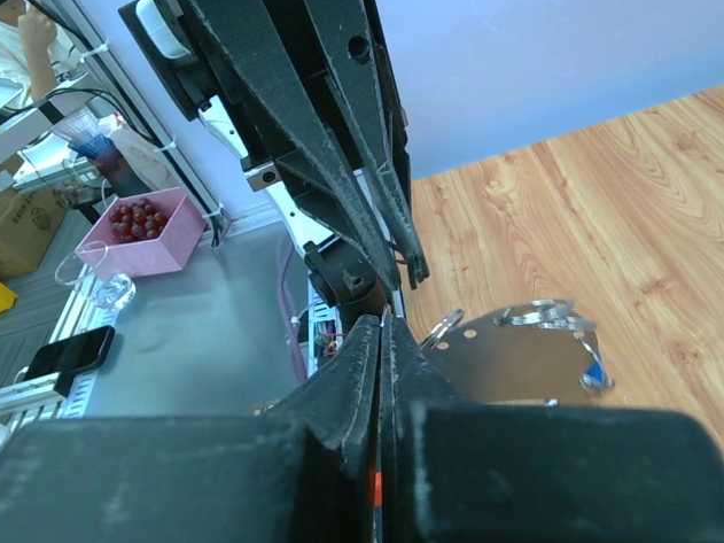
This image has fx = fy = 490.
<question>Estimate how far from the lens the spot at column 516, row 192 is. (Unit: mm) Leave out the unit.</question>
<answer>707</answer>
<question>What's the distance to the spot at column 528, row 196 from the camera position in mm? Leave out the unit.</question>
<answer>693</answer>
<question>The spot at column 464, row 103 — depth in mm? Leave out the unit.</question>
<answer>768</answer>
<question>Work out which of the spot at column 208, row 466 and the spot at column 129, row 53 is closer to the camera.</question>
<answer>spot at column 208, row 466</answer>
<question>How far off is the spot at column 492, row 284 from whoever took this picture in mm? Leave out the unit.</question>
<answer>613</answer>
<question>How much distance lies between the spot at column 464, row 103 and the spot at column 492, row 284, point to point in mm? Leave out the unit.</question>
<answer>320</answer>
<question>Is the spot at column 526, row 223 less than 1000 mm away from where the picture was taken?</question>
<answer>yes</answer>
